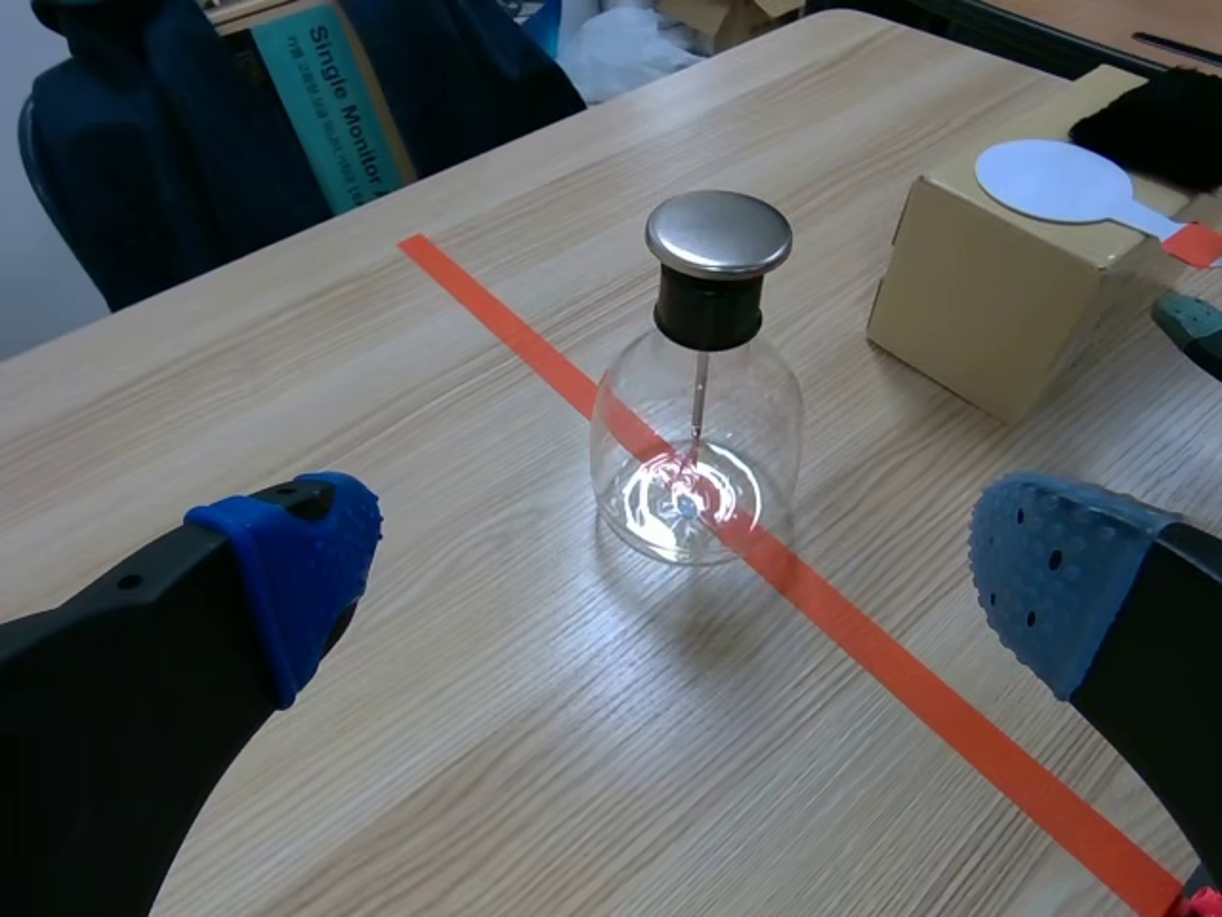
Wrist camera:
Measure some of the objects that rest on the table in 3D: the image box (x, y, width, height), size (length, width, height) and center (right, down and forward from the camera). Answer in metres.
1. clear glass bottle: [590, 191, 214, 373]; [0.083, 0.057, 0.154]; [0.034, -0.019, 0.305] m

